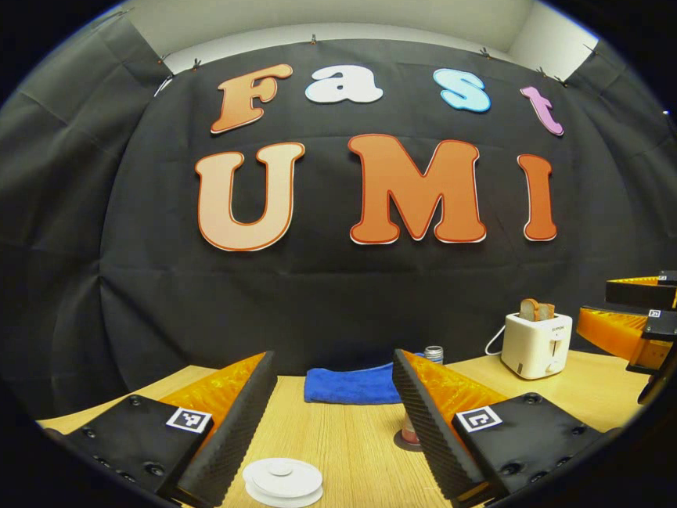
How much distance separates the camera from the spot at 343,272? 61.1 centimeters
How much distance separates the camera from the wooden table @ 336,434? 33.3 centimeters
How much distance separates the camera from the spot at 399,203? 59.5 centimeters
